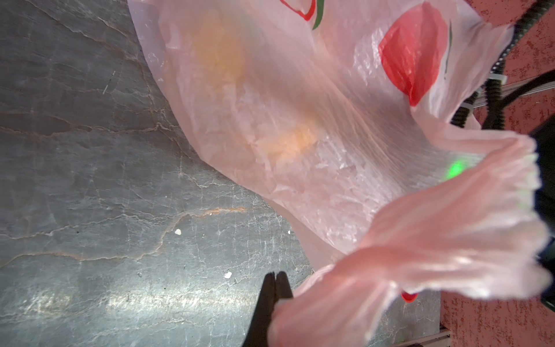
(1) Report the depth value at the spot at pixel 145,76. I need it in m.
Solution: 0.207 m
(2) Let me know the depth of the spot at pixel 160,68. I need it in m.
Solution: 0.215 m
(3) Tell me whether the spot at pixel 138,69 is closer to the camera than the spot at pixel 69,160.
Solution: No
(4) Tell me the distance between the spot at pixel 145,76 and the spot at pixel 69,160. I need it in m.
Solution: 0.102 m
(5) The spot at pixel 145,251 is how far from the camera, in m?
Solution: 0.198 m
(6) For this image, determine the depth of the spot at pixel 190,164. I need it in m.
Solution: 0.226 m
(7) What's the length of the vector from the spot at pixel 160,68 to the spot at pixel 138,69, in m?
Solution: 0.021 m
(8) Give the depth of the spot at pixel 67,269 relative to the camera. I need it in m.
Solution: 0.167 m
